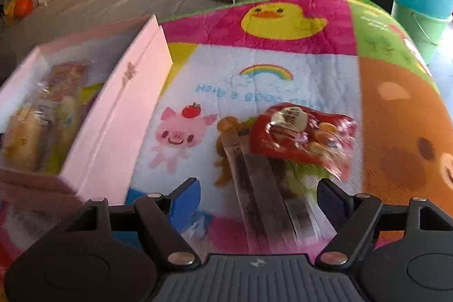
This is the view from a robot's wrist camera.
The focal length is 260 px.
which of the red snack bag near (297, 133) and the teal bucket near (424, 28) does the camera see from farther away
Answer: The teal bucket.
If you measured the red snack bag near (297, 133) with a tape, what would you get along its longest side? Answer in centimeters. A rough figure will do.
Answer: About 8 centimeters.
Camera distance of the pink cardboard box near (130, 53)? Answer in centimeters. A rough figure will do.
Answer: About 19 centimeters.
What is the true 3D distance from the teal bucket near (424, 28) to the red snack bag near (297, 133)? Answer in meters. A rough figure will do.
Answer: About 1.20 meters.
